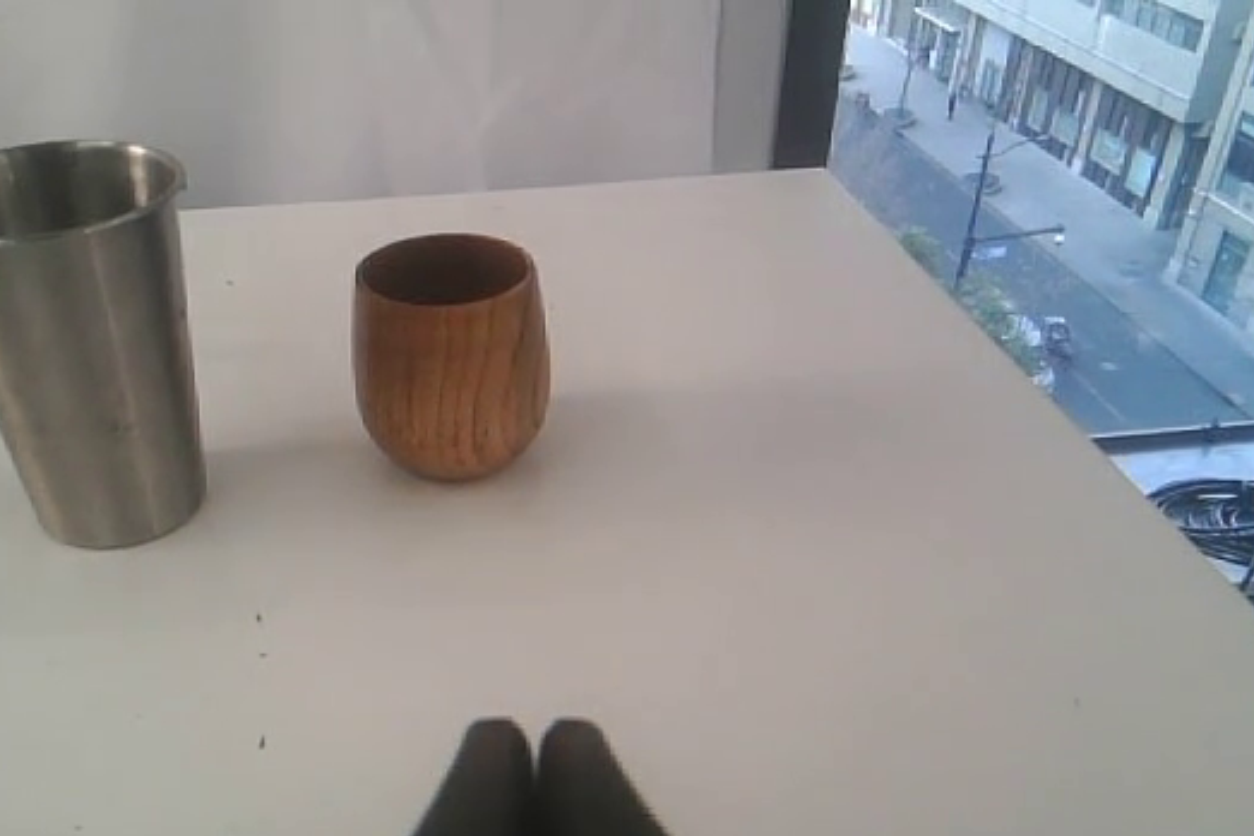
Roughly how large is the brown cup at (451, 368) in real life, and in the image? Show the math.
Physical size ~ 9.5 cm
Opposite edges: (451, 234), (451, 479)
Size in the image = 479 - 234 = 245 px
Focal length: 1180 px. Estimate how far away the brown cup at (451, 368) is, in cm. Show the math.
Distance from the camera = focal length * physical size / size in the image = 1180 * 9.5 / 245 = 45.8 cm
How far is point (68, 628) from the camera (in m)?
0.412
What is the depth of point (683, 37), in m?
0.800
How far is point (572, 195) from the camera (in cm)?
75.5
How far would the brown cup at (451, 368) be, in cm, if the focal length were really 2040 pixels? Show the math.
Distance from the camera = focal length * physical size / size in the image = 2040 * 9.5 / 245 = 79.1 cm
